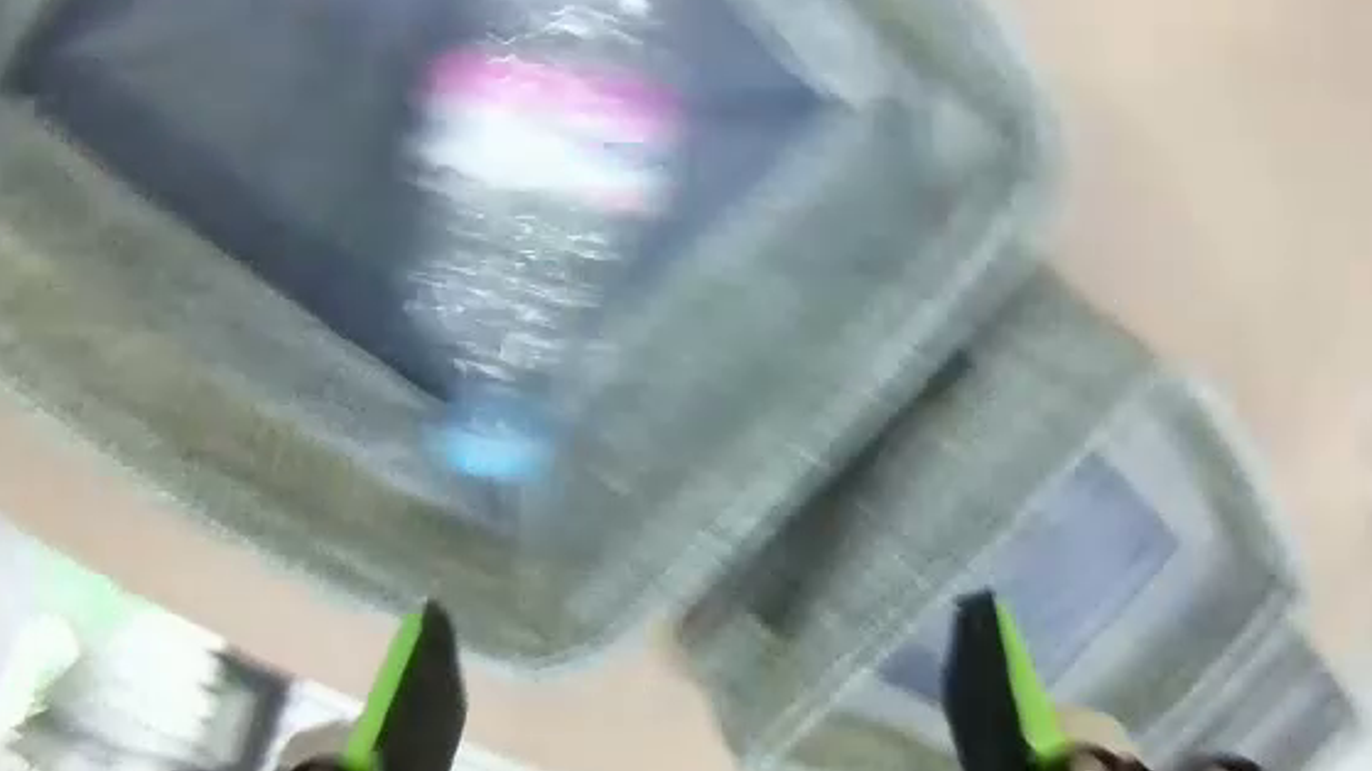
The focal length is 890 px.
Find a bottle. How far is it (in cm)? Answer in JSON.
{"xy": [548, 131], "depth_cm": 21.6}
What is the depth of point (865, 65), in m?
0.262
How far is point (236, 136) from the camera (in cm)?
23.2
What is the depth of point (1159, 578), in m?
0.451
